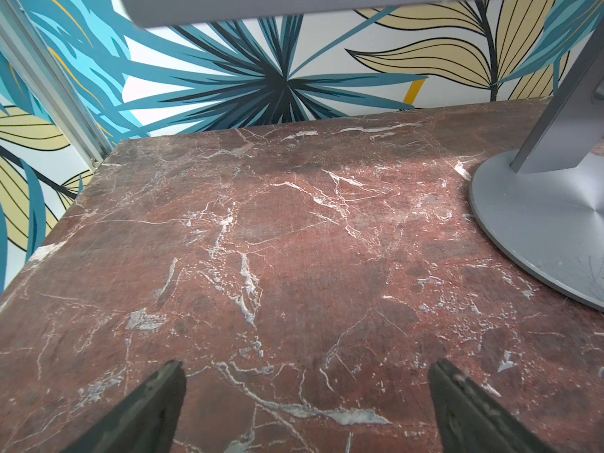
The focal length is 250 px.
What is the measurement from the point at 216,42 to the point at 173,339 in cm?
34.8

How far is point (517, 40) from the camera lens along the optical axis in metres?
0.357

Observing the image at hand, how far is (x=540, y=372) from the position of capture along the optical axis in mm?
160

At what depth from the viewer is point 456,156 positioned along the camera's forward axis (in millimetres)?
314

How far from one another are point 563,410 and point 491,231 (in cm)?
12.3

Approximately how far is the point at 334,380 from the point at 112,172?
1.215 feet

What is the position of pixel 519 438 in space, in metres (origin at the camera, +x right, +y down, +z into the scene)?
(0.052, 0.047, 0.059)

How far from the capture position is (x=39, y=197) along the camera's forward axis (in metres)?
0.340

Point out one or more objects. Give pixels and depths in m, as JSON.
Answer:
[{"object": "back wall", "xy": [258, 78], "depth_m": 0.375}]

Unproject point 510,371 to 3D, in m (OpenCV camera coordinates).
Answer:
(0.135, 0.088, 0.161)

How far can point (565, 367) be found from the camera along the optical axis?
0.160 meters

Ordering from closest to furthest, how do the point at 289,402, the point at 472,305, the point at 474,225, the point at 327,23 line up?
the point at 289,402, the point at 472,305, the point at 474,225, the point at 327,23

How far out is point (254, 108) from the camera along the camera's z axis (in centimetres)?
40.5

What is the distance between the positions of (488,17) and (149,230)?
498mm

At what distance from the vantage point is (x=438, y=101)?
0.408 m

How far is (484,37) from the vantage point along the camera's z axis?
0.352m

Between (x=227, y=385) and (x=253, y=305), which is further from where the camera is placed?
(x=253, y=305)

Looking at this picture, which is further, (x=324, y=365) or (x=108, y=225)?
(x=108, y=225)
